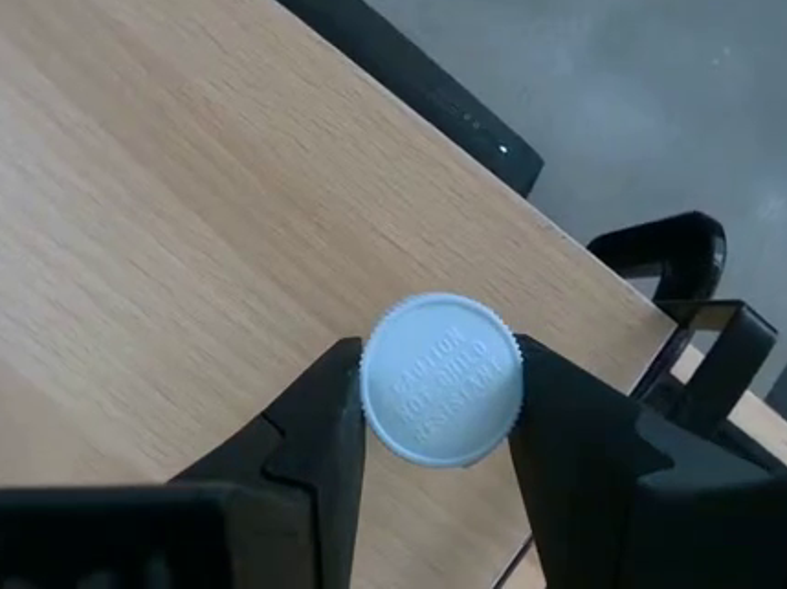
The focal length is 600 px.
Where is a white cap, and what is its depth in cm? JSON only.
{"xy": [439, 378], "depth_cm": 9.0}
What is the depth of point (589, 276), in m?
0.159
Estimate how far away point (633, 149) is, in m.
1.228
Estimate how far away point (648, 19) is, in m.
1.257
